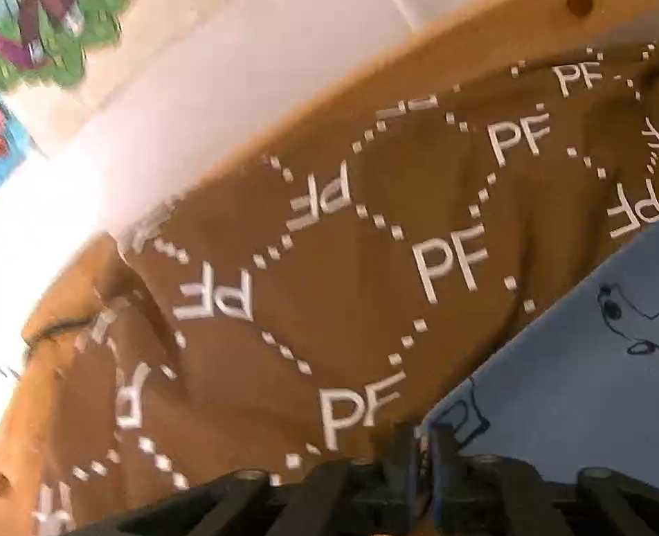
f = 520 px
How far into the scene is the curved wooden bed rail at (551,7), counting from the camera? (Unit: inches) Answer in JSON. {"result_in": 10.9}
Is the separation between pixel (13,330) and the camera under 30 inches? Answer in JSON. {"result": true}
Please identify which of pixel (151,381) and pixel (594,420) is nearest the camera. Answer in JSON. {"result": "pixel (594,420)"}
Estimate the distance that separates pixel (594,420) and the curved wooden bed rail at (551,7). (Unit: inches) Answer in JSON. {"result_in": 10.2}
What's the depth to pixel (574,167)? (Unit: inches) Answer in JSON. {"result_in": 8.5}
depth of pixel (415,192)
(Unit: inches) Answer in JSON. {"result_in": 9.1}
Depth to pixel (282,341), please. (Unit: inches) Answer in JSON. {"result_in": 7.8}
